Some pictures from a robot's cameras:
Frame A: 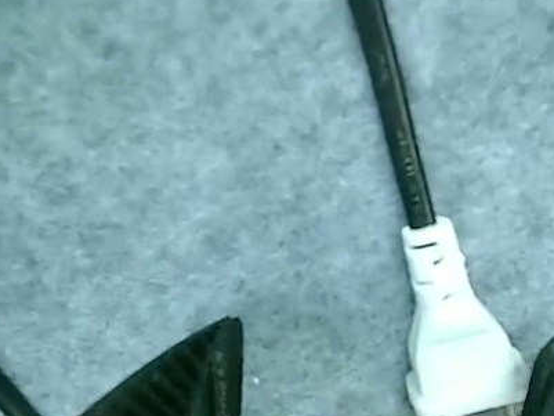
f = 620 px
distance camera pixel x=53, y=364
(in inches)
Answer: 5.4
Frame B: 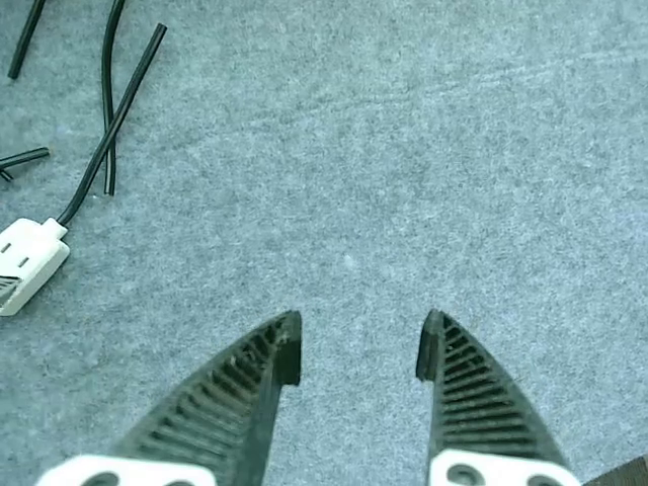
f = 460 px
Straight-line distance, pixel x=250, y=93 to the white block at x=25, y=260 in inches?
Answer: 6.4
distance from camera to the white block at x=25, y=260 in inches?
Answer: 9.7
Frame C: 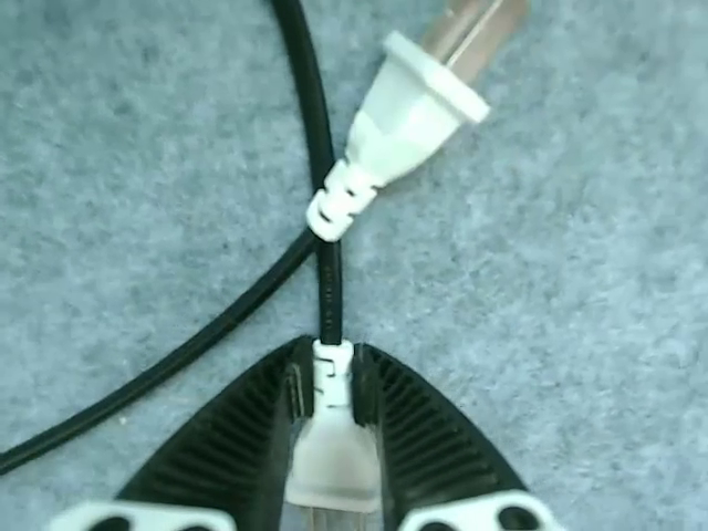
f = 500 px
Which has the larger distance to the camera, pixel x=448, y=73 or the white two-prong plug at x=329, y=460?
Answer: white two-prong plug at x=329, y=460
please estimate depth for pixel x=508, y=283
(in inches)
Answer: 5.3
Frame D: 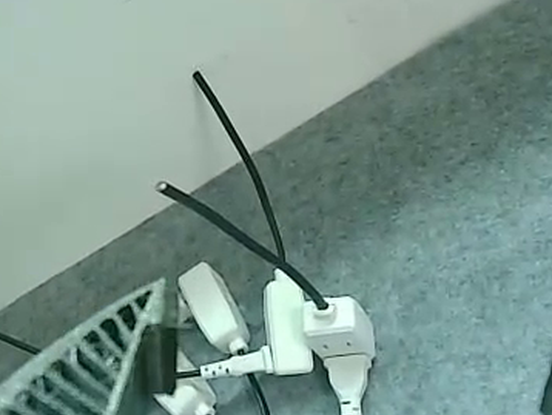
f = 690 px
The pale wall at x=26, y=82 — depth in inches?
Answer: 14.5
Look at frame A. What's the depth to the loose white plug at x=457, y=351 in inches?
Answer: 4.8
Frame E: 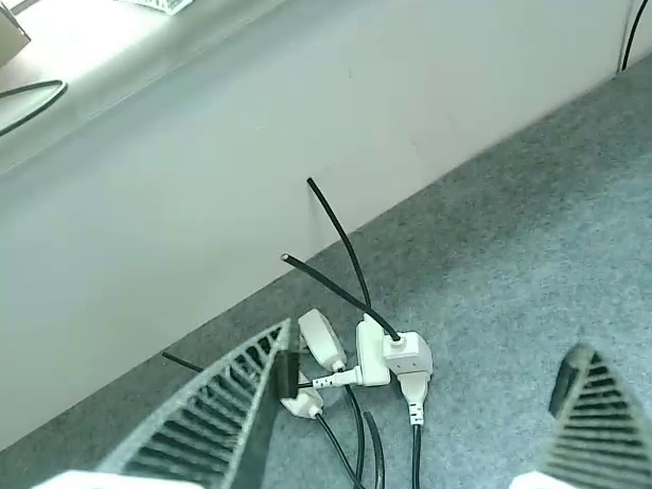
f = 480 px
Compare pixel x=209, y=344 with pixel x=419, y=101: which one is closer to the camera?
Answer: pixel x=419, y=101
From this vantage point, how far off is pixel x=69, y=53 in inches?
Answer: 12.4
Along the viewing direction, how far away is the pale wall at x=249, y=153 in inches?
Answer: 15.0
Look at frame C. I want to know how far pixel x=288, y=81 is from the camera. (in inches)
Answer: 4.9
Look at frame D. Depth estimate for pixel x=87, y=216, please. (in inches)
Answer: 18.1
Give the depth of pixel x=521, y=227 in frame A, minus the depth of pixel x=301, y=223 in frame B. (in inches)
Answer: -6.8
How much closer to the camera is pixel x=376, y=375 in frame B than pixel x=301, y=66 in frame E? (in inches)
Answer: 2.0
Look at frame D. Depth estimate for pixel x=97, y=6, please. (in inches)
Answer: 13.9
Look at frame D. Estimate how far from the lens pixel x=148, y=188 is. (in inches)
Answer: 18.4
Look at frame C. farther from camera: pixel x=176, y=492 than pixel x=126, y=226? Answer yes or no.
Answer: no
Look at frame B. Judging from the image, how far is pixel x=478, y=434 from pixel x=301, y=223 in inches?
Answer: 8.7
